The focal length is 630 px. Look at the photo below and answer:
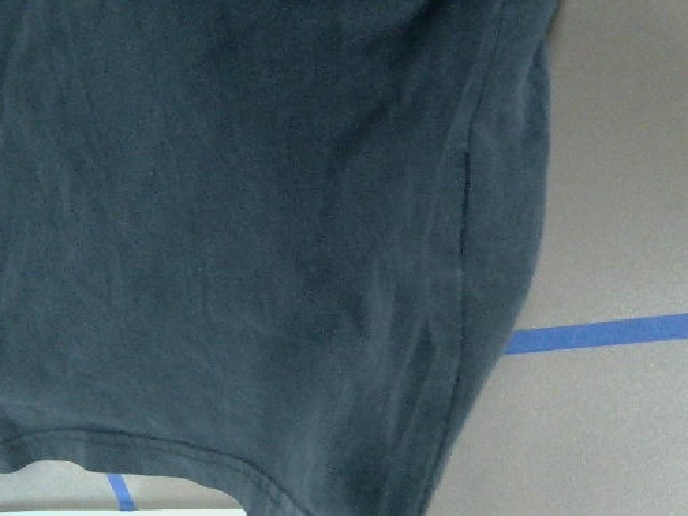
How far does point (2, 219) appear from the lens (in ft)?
0.987

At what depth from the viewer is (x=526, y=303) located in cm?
25.0

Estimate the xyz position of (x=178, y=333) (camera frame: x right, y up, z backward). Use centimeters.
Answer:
(-7.8, -3.5, -29.3)

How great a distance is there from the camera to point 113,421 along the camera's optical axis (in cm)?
32.4

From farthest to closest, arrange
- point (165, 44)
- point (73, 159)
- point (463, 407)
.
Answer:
point (73, 159)
point (165, 44)
point (463, 407)

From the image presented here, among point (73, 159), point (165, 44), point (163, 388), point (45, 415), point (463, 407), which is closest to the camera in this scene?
point (463, 407)

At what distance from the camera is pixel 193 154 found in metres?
0.264

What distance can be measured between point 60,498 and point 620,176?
0.343 metres

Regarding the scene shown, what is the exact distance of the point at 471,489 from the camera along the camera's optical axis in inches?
11.23

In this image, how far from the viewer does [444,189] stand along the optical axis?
231 millimetres

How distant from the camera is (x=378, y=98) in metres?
0.237

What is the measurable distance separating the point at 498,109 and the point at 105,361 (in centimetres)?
21.7

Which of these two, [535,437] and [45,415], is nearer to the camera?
[535,437]

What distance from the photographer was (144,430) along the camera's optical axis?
0.321 meters

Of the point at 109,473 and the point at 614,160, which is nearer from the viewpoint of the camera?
the point at 614,160

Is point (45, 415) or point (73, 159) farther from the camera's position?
point (45, 415)

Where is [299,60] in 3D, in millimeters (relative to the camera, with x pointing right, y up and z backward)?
(-17, 75, -239)

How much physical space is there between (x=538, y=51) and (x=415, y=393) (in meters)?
0.124

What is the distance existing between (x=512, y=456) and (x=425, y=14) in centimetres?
18.4

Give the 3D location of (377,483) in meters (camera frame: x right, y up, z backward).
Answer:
(0.010, -0.071, -0.199)

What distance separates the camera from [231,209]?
267 mm

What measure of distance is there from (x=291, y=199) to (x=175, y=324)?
8.6 centimetres

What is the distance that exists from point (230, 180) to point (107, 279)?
83 mm
